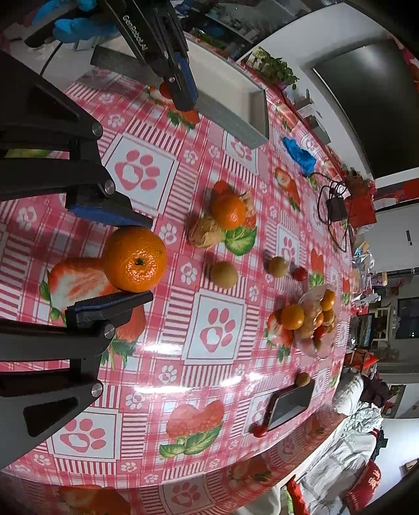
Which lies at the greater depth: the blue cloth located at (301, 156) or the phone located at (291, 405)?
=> The blue cloth.
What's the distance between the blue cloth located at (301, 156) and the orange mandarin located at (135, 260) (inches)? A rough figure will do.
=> 18 in.
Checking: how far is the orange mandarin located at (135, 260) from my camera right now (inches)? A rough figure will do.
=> 4 in.
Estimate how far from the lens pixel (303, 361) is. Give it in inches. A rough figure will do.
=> 11 in.
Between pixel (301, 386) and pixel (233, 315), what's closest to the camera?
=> Pixel (233, 315).
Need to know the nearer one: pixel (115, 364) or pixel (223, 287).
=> Pixel (115, 364).
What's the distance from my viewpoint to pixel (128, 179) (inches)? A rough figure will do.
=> 6 in.
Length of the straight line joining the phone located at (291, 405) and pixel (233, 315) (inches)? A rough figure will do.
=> 9 in.
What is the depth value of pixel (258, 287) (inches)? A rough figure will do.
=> 9 in.
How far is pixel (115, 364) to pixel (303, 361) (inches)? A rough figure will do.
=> 12 in.
